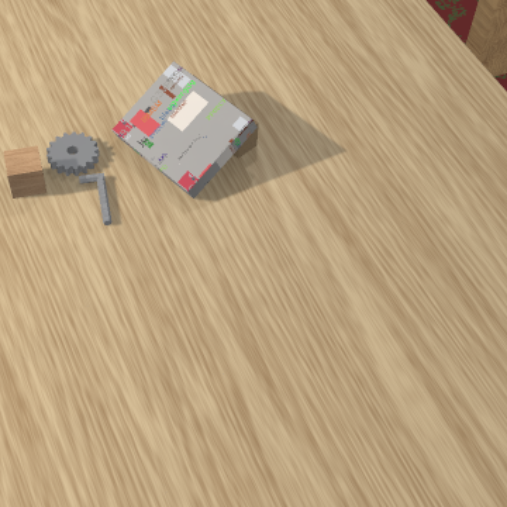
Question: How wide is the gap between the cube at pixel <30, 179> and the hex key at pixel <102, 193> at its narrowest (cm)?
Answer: 3.7

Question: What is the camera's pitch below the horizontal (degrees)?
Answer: 53

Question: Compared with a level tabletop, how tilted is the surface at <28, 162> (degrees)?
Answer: 0

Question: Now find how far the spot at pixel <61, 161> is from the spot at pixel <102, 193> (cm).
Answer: 6.4

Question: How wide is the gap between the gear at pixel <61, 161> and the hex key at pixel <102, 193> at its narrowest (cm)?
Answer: 0.5

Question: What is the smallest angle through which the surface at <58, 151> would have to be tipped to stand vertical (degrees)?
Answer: 88

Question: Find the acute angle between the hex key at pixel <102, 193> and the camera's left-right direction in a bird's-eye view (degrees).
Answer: 78

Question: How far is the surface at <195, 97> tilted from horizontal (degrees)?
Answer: 25

